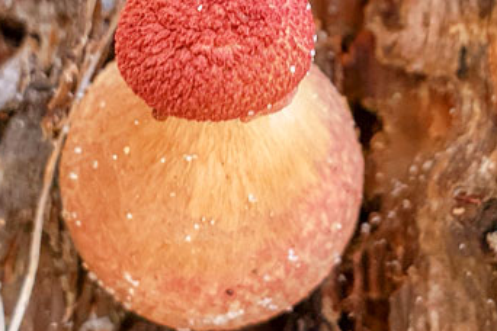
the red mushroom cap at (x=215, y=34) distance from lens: 149 mm
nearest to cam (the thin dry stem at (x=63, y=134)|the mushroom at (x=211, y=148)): the mushroom
